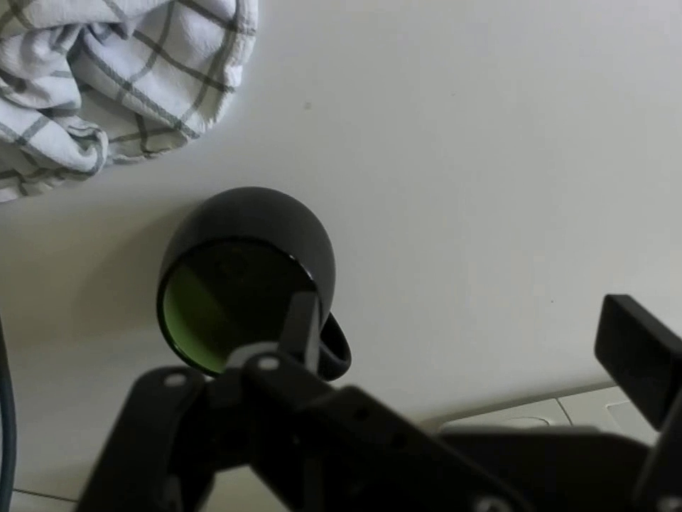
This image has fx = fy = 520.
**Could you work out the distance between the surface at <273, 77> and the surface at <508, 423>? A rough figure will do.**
300 mm

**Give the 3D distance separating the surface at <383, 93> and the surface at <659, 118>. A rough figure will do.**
187 mm

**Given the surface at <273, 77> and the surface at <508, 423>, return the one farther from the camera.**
The surface at <508, 423>

